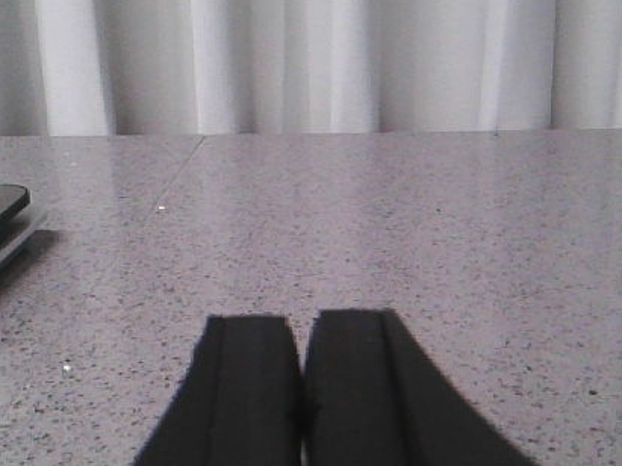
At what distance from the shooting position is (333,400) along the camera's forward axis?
90 mm

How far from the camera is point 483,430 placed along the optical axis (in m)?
0.08

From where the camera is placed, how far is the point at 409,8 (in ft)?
2.25

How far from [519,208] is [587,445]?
25.0 cm

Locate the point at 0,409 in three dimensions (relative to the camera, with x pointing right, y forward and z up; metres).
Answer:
(-0.128, 0.312, -0.072)

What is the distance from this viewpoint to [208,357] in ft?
0.31

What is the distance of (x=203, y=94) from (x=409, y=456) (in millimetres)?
660

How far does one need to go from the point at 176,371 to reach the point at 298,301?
0.08 m

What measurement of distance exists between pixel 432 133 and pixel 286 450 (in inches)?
25.57

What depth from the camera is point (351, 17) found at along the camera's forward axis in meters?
0.68

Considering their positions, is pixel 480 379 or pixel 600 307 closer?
pixel 480 379

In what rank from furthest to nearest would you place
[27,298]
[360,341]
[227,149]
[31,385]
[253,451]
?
[227,149], [27,298], [31,385], [360,341], [253,451]

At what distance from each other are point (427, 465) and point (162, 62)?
0.69 meters

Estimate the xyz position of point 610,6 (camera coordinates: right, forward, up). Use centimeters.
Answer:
(27.2, 67.7, 20.6)

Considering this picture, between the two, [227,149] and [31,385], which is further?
[227,149]

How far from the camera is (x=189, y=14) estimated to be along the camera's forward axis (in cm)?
69.4

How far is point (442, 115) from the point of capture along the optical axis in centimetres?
72.4

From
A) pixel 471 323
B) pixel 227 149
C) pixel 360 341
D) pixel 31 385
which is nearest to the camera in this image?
pixel 360 341

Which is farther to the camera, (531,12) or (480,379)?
(531,12)

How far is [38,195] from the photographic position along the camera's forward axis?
1.838ft

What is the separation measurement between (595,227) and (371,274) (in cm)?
16.0

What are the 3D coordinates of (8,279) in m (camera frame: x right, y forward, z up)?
(-0.172, 0.424, -0.026)

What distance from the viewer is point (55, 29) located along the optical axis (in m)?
0.70
